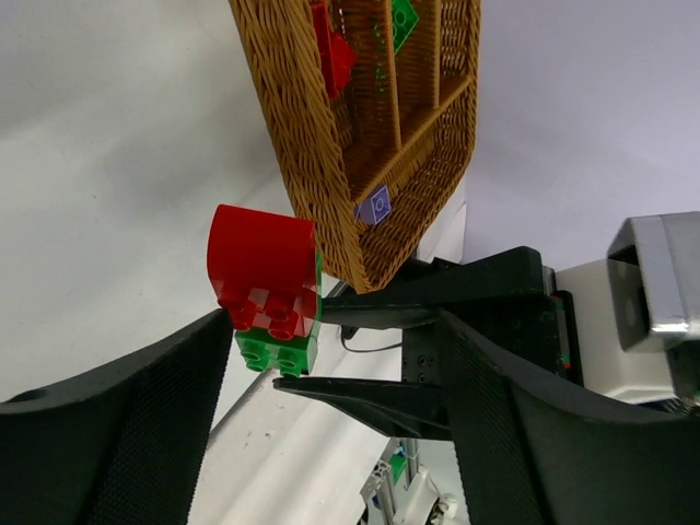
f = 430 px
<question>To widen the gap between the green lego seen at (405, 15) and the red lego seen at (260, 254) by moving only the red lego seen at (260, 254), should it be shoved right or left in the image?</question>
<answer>Left.</answer>
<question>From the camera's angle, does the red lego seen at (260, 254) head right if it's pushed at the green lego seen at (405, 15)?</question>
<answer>Yes.</answer>
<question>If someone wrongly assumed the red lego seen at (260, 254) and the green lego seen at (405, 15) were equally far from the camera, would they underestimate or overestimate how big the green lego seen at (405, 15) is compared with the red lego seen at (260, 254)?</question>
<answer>Underestimate.</answer>
